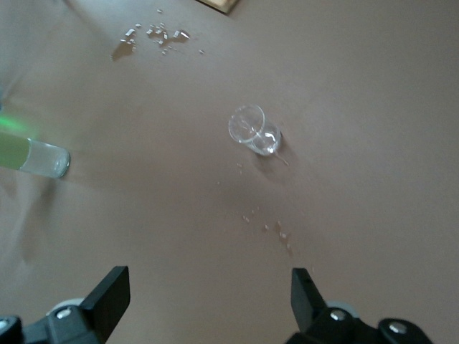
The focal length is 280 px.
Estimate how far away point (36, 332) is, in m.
0.099
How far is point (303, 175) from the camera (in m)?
0.341
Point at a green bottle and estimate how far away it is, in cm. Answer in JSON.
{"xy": [36, 157], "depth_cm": 57.5}
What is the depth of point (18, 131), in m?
0.817
